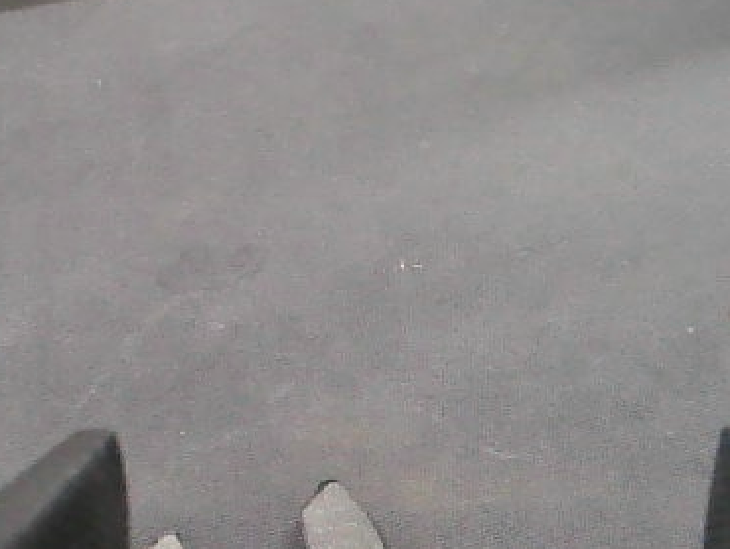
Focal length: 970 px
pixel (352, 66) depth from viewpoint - 78.0 cm
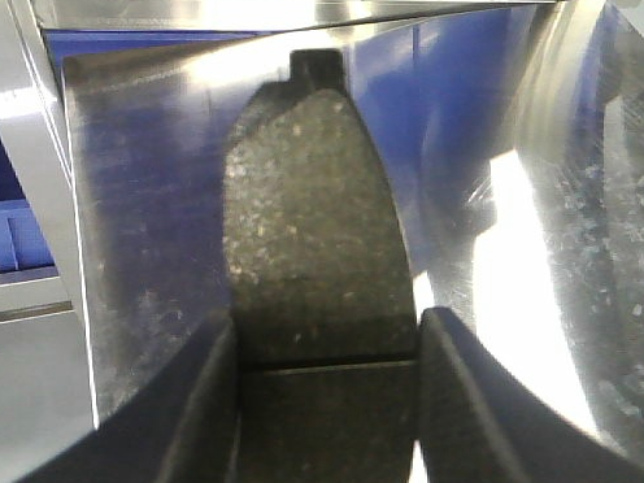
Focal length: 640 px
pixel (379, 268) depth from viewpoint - 11.2 cm
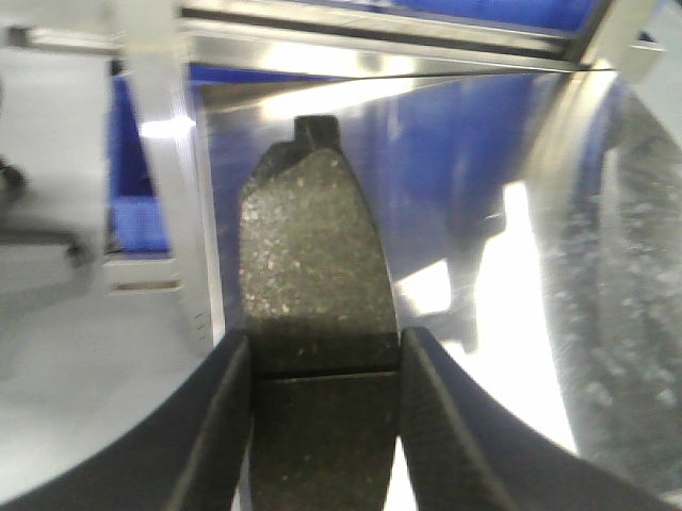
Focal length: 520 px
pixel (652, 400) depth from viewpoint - 42.3 cm
